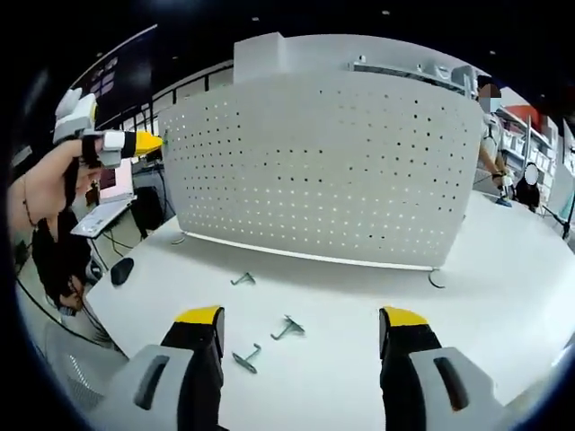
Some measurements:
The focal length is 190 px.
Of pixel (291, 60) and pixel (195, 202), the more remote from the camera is pixel (291, 60).
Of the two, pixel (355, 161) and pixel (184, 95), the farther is pixel (184, 95).
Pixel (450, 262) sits 14 in from the camera.
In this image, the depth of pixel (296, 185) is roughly 13 in.
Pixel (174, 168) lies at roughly 16 in from the camera.
